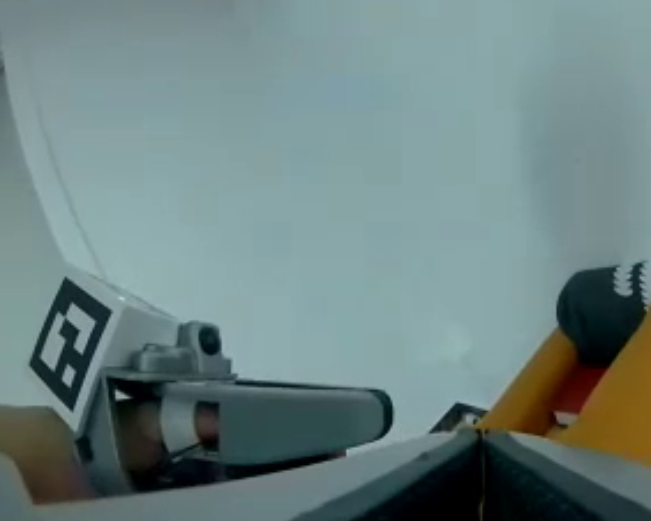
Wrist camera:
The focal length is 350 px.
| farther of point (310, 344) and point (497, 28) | Point (310, 344) |
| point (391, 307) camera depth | 1.53 m |
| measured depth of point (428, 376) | 1.54 m |
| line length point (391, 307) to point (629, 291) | 1.04 m |
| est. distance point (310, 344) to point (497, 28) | 1.25 m |
